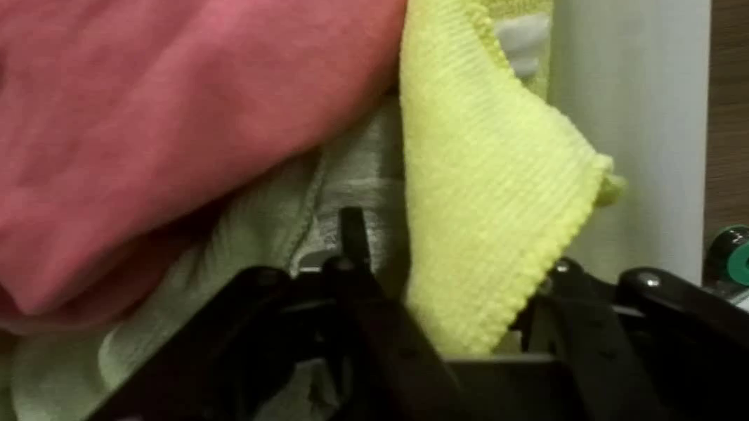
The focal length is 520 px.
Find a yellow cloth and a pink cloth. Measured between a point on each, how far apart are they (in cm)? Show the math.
Yellow cloth: pixel (511, 179), depth ~ 11.4 cm
Pink cloth: pixel (124, 56), depth ~ 10.8 cm
Difference in the image plane ~ 8.7 cm
Depth difference = 11.4 - 10.8 = 0.6 cm
Total distance = sqrt(difference in the image plane**2 + depth difference**2) = sqrt(8.7**2 + 0.6**2) = 8.7 cm
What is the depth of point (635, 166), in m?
0.13
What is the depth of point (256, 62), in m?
0.11
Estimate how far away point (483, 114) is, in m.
0.12
